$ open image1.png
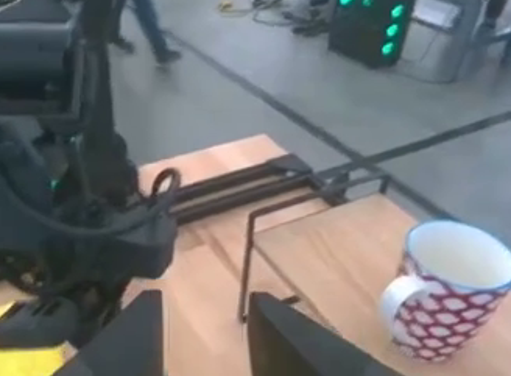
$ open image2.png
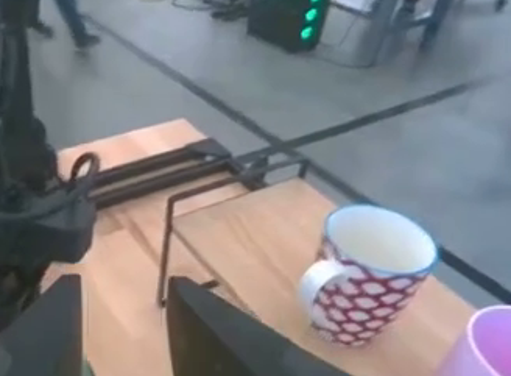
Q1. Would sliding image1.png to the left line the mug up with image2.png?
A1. yes

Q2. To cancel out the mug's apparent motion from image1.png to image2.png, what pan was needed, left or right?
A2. left

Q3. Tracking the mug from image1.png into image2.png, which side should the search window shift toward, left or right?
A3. left

